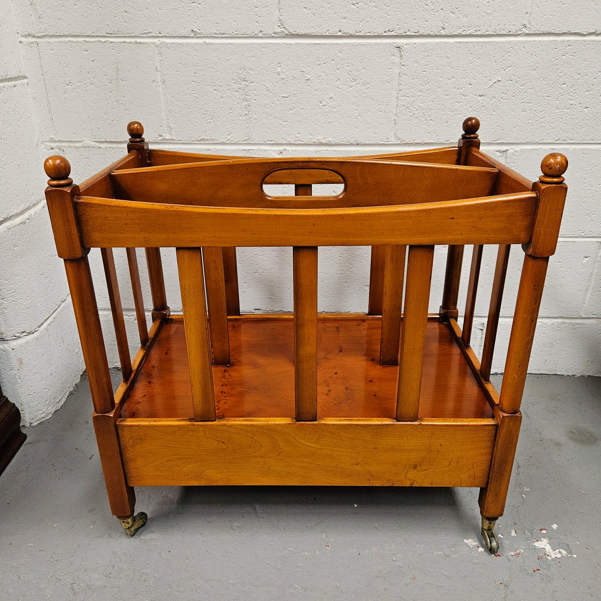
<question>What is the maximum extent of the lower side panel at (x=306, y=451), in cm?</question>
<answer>39.1 cm</answer>
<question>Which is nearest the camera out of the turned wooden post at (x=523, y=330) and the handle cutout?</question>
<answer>The turned wooden post</answer>
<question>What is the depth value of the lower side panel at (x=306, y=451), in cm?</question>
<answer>83.6 cm</answer>
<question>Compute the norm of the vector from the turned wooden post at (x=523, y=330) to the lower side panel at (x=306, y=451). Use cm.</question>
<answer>25.9 cm</answer>
